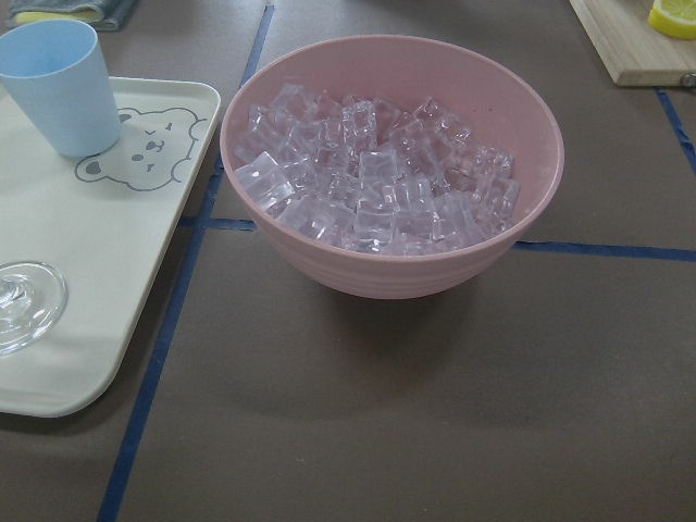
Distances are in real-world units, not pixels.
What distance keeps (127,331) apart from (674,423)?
330 millimetres

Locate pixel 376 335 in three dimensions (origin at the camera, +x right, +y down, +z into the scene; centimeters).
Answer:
(1.8, 4.6, 32.5)

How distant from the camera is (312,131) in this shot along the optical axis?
0.336 meters

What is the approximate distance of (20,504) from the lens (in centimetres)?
26.4

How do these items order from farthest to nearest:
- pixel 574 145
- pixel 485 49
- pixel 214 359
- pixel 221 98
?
pixel 485 49
pixel 221 98
pixel 574 145
pixel 214 359

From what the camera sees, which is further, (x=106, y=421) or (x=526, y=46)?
(x=526, y=46)

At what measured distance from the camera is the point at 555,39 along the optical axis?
21.07 inches

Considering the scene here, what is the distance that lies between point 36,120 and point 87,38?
74 millimetres

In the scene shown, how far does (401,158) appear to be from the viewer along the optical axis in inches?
13.89

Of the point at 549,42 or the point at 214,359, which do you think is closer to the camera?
the point at 214,359

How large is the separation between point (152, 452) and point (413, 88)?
0.978ft

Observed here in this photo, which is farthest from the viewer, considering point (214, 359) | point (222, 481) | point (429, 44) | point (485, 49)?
point (485, 49)

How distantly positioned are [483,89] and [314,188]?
14.3cm

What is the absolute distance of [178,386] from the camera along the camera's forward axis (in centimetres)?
30.3

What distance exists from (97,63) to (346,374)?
29.3cm

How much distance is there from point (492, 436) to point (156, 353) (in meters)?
0.208

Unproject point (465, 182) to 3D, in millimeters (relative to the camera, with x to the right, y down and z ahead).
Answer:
(80, -56, 347)

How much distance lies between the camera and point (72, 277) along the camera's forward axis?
0.347 metres

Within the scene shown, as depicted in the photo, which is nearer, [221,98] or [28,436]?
[28,436]

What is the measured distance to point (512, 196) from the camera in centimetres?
32.2

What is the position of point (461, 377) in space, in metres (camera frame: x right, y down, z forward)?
(0.069, 0.070, 0.309)

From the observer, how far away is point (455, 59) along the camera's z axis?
353mm

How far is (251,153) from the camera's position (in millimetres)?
303
